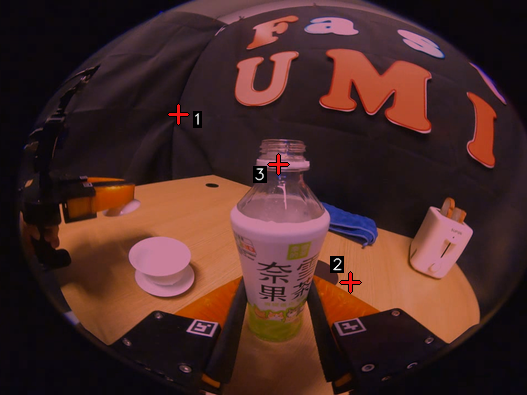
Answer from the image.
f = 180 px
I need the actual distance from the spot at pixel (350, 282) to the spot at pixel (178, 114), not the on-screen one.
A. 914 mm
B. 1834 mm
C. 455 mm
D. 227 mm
A
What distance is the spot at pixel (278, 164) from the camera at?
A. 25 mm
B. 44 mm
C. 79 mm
C
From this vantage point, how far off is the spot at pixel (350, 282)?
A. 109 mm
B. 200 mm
B
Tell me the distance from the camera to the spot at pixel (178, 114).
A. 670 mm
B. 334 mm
A
